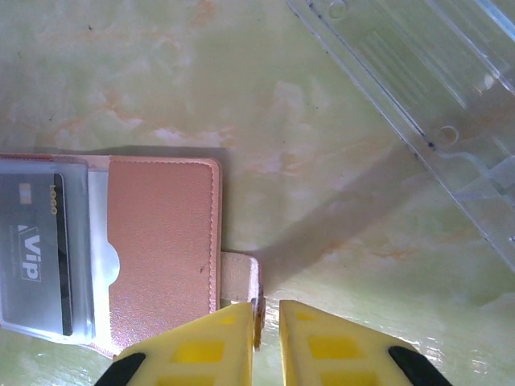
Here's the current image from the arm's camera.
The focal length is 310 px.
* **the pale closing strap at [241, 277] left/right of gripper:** Left
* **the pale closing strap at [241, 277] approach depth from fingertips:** 0.04 metres
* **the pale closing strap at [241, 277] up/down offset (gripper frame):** Down by 0.02 metres
